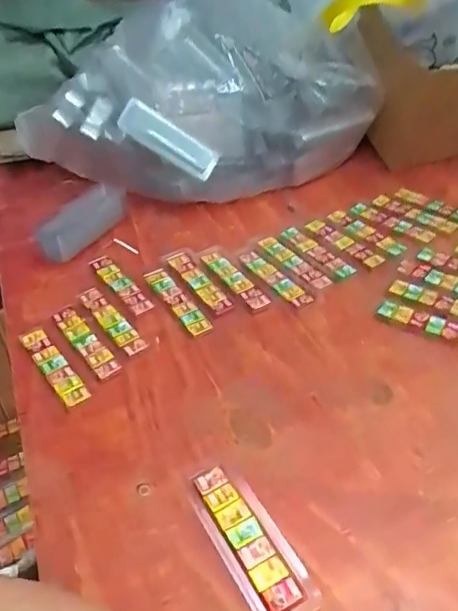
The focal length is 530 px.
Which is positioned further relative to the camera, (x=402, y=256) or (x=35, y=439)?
(x=402, y=256)

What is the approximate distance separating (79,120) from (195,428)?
1.676ft

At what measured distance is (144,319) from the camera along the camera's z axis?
59.0cm

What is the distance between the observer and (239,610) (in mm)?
359

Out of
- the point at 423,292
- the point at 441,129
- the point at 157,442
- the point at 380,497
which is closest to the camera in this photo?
the point at 380,497

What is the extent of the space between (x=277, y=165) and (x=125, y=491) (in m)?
0.510

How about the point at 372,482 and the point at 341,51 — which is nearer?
the point at 372,482

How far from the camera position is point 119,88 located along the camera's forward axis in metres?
0.746

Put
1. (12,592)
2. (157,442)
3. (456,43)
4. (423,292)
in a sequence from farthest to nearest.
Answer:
(456,43)
(423,292)
(157,442)
(12,592)

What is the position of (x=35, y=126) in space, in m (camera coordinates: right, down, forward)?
(-0.299, -0.276, 0.808)

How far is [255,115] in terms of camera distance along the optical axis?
2.377 feet

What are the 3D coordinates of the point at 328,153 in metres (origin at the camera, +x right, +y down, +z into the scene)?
(0.149, -0.228, 0.795)

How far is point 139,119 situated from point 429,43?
0.388 meters

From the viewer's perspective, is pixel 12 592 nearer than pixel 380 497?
Yes

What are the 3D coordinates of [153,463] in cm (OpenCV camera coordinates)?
(-6.5, 13.6, 45.3)

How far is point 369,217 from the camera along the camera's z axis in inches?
28.32

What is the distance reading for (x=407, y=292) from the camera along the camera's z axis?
60.4cm

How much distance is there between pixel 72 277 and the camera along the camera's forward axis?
0.660 meters

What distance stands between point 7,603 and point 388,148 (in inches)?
29.89

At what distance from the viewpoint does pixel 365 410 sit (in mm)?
496

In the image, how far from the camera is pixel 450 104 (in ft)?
2.485

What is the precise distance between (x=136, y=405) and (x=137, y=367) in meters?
0.048

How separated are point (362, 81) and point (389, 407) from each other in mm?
476
